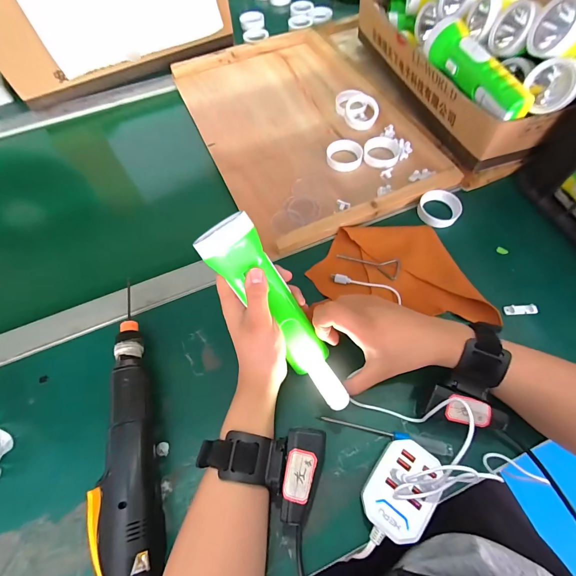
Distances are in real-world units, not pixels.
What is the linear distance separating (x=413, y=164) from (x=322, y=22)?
0.478 metres

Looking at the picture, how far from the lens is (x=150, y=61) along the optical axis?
0.582 metres

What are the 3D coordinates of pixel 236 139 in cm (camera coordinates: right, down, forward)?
(-8.5, -24.5, 51.0)

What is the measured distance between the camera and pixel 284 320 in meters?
0.294

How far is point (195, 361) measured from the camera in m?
0.345

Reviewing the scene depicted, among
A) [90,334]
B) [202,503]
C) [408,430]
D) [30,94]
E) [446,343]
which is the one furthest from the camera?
[30,94]

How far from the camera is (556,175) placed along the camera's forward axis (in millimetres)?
403

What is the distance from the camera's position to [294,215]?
1.396 ft

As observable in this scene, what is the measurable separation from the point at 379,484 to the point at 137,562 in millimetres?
200

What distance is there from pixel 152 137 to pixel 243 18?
335mm

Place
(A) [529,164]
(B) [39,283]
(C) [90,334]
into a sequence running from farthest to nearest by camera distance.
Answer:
(B) [39,283] > (A) [529,164] > (C) [90,334]

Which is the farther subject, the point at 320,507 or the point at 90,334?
the point at 90,334

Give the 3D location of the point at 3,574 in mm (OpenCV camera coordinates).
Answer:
(-247, 249, 268)

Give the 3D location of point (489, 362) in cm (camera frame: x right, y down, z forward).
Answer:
(17.3, 6.4, 26.4)

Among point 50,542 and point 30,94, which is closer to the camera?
point 50,542

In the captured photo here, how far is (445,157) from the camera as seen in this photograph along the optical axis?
0.452 metres

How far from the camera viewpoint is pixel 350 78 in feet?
1.870

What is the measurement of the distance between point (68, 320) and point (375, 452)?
382 millimetres

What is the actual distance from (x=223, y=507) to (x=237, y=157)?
456 millimetres

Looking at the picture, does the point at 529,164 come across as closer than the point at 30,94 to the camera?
Yes

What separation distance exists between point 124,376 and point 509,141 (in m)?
0.532

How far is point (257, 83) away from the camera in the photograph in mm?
582

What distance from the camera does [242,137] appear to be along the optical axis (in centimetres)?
51.1
